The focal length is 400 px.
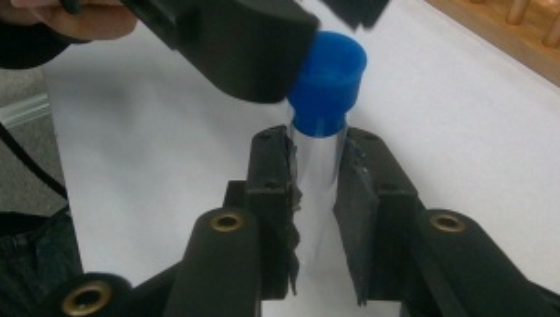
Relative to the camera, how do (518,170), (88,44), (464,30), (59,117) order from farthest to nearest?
(88,44) → (464,30) → (59,117) → (518,170)

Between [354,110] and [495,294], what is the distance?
209 millimetres

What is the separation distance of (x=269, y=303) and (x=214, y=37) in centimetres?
15.4

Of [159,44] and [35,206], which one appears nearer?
[159,44]

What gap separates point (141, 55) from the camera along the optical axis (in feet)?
0.99

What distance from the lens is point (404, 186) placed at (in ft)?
0.24

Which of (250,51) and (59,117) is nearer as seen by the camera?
(250,51)

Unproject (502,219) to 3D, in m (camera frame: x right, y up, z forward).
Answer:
(0.114, -0.031, 0.206)

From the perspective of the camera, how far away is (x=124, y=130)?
0.26 meters

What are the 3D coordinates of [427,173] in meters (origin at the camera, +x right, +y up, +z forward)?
(0.083, -0.009, 0.225)

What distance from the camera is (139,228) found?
21.8 cm

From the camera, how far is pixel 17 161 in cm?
108.9

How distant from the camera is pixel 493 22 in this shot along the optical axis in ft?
0.89

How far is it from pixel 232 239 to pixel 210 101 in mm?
214

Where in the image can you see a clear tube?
(314, 163)

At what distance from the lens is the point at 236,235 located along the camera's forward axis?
2.63 inches

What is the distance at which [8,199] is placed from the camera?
1015 mm

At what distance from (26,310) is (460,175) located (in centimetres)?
27.9
